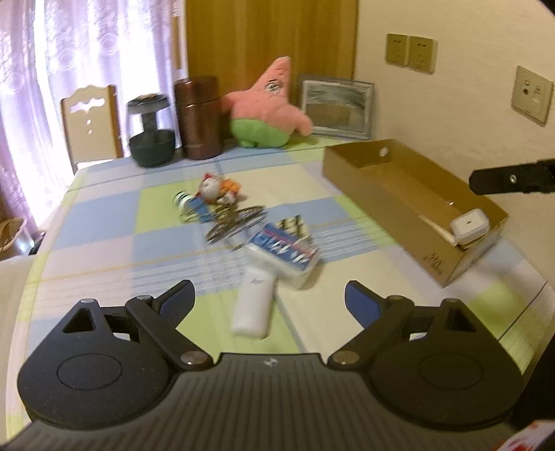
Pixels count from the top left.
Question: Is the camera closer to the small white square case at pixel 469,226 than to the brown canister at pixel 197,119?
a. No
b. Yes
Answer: b. Yes

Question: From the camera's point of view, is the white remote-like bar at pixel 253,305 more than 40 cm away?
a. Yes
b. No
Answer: b. No

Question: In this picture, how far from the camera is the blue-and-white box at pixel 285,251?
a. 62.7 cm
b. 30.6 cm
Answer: b. 30.6 cm

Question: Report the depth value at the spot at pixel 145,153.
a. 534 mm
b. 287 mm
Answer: a. 534 mm

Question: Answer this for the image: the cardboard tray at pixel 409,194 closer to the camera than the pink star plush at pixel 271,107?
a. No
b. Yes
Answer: b. Yes

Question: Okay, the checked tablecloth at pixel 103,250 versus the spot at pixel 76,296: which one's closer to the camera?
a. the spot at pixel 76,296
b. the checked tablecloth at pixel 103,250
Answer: a. the spot at pixel 76,296

